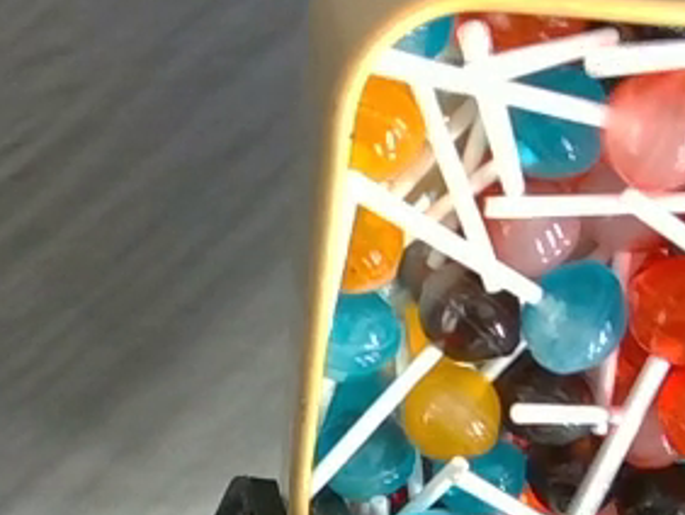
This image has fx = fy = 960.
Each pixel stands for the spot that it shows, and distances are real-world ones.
The Euclidean distance from the point at (x=457, y=207) to the point at (x=601, y=440) measures 4.5 centimetres.
Seen from the camera, the point at (x=620, y=74) lies at a depth of 13.1 centimetres.
In this photo, of the point at (x=188, y=465) and the point at (x=307, y=465), the one closer to the camera is the point at (x=307, y=465).
Going straight from the point at (x=360, y=176) to the point at (x=188, y=465) covers 7.2 centimetres.
The direct distance between the point at (x=307, y=465) and the point at (x=620, y=74) works out to 6.7 centimetres.
Between the point at (x=57, y=365) and the point at (x=360, y=176), the more distant from the lens is the point at (x=57, y=365).
The distance between the lens and the point at (x=601, y=440) is 14.7 centimetres.
The distance from the camera to the point at (x=457, y=207) is 13.2 centimetres.
